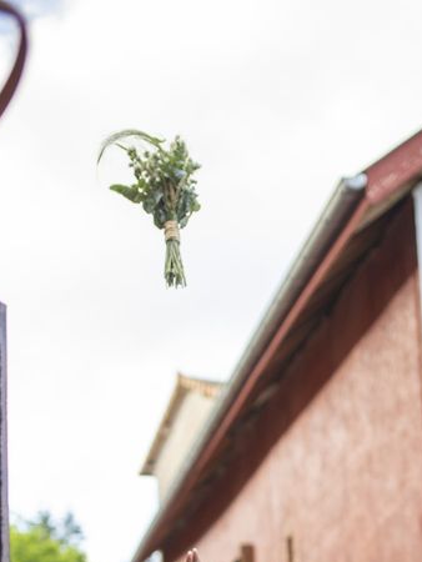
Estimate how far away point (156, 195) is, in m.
3.09
